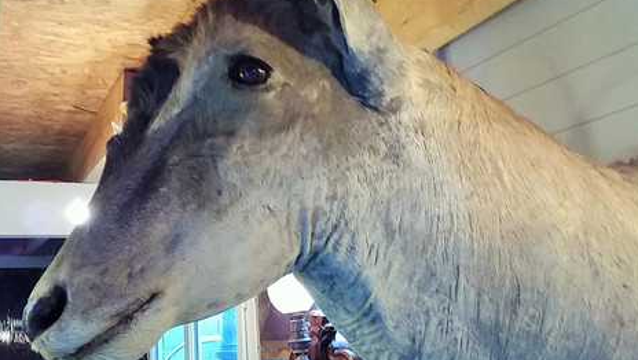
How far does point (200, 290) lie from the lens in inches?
22.9

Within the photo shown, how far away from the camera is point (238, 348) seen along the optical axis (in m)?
2.91

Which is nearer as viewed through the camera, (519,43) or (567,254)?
(567,254)

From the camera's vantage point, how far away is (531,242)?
63 cm

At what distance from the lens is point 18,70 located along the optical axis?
2.26 m

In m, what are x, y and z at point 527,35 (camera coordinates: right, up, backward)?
(0.35, 0.25, -1.15)

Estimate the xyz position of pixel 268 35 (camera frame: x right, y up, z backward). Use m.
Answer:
(-0.05, 0.14, -0.65)

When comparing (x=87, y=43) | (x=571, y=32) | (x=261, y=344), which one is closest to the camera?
(x=571, y=32)

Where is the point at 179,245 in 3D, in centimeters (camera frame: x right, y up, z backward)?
(-12, -6, -58)

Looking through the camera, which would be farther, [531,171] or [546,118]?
[546,118]

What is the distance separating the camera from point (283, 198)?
1.99 ft

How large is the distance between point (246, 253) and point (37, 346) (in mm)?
195

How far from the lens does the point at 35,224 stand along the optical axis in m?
2.94

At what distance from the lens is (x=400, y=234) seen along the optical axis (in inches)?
24.3

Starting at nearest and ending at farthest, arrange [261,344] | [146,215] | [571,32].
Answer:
[146,215] < [571,32] < [261,344]

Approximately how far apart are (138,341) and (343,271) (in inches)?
7.4

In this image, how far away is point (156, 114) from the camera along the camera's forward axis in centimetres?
65

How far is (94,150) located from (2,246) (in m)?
2.89

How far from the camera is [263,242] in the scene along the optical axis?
1.95 ft

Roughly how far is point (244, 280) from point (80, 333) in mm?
139

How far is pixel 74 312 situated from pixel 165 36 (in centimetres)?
30

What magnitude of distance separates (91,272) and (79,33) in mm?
1600

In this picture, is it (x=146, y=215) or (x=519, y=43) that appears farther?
(x=519, y=43)
